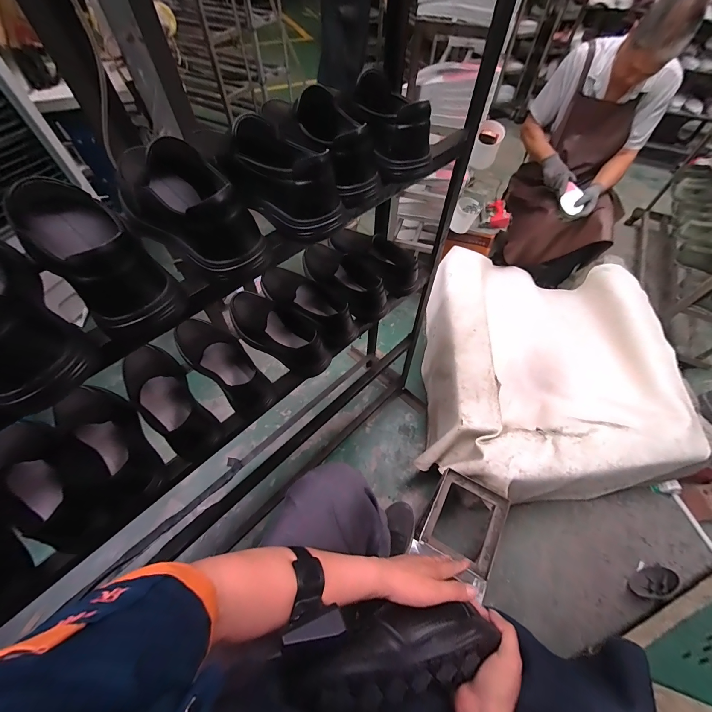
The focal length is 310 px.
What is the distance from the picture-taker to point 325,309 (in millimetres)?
712

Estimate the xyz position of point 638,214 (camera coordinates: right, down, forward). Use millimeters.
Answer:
(1853, -930, 2031)

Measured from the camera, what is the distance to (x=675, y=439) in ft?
2.974

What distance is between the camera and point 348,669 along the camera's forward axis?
360mm

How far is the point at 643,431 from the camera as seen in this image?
910 mm

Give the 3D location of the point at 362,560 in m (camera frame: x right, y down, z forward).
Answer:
(0.009, 0.283, 0.429)

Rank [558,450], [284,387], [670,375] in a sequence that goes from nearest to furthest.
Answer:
[284,387] → [558,450] → [670,375]

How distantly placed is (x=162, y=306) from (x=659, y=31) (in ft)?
5.647

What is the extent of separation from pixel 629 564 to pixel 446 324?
1.036 metres

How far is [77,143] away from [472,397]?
2311mm

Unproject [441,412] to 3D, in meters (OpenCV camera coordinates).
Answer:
(0.299, 0.196, 1.083)

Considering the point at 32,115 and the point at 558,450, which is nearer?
the point at 558,450

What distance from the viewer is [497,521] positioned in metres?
0.862

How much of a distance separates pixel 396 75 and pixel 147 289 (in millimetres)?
613

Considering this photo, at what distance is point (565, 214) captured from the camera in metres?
1.343

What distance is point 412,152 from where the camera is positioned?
1.429ft

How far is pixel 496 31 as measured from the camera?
453 millimetres

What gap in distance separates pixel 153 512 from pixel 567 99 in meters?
2.341

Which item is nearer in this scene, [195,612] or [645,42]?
[195,612]

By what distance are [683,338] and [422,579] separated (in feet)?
6.009

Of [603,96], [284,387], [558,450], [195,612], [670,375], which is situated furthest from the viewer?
[603,96]

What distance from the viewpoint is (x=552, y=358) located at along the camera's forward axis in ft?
3.908

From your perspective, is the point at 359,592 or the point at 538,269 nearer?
the point at 359,592
